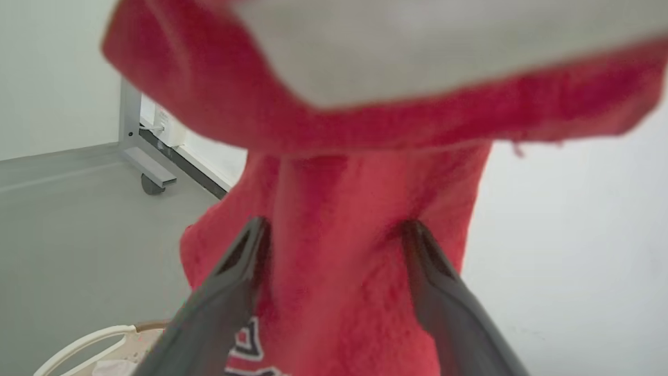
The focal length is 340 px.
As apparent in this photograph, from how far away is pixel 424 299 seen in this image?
3.31 inches

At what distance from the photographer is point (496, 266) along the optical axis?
595 millimetres

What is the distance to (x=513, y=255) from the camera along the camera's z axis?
57.7cm

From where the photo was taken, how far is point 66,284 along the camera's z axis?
602 millimetres

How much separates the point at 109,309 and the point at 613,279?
842mm

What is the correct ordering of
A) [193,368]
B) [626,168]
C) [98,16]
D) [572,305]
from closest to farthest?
[193,368], [626,168], [572,305], [98,16]

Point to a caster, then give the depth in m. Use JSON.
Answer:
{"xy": [153, 186], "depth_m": 0.865}

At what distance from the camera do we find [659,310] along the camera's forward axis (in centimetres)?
47.5

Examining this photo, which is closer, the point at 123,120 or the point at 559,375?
the point at 559,375

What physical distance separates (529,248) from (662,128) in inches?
9.66

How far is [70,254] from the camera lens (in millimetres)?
656

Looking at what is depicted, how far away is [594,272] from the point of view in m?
0.51

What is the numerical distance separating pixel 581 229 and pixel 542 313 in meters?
0.17

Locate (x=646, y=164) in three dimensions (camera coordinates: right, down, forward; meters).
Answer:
(0.433, -0.034, 0.454)

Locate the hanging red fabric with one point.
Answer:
[340, 292]

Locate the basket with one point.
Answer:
[73, 354]

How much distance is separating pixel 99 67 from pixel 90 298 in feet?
1.59

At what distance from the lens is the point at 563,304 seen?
0.55 metres

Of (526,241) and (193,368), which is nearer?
(193,368)

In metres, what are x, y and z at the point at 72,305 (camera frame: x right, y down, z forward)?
(-0.455, 0.203, 0.572)
